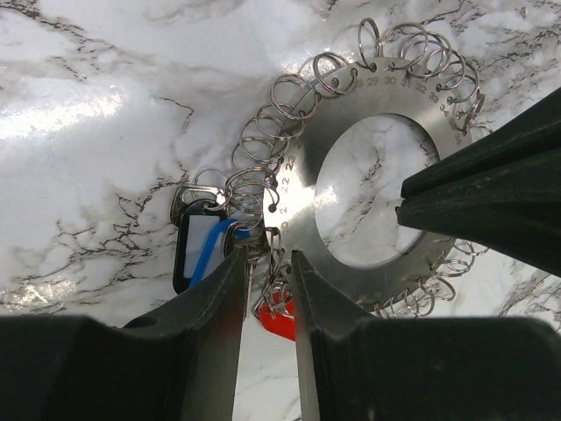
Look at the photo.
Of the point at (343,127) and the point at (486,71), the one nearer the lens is the point at (343,127).
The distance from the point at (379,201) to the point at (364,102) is 55mm.
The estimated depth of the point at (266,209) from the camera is 164mm.
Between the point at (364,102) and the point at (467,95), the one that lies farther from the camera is the point at (467,95).
